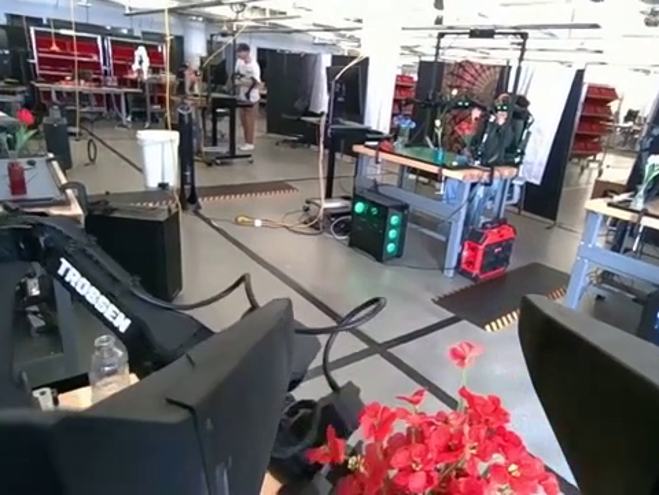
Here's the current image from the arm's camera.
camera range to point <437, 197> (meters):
3.75
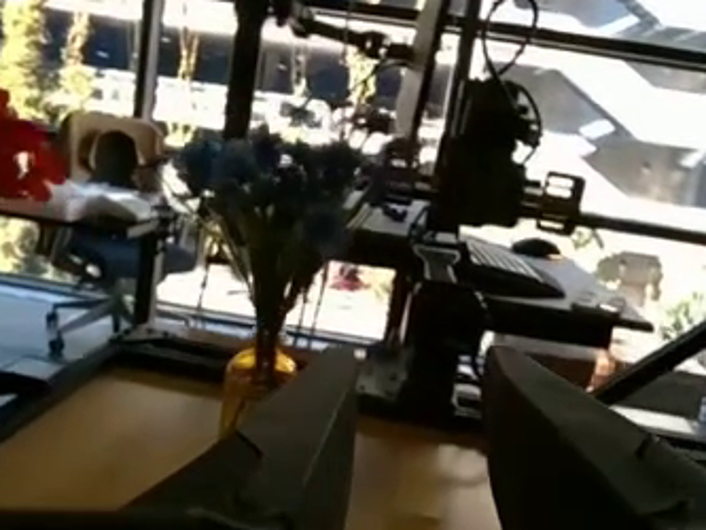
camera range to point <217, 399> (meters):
0.74
